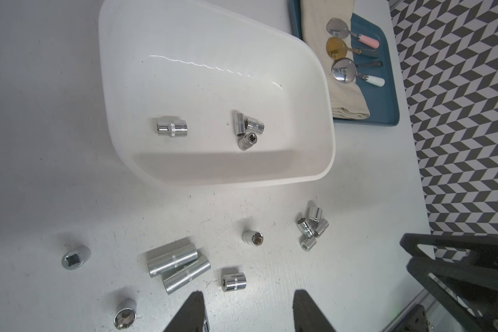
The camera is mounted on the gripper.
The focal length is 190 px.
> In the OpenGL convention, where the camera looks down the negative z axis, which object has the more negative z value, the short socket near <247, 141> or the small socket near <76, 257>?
the short socket
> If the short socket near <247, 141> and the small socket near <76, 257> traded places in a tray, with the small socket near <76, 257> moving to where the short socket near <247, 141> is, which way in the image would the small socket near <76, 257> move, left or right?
right
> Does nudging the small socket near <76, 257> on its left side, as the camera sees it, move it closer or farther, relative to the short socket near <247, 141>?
closer
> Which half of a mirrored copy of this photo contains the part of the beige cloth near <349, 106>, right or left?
left
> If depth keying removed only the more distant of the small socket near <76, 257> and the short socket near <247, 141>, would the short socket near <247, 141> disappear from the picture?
yes
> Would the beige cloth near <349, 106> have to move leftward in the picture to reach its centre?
yes
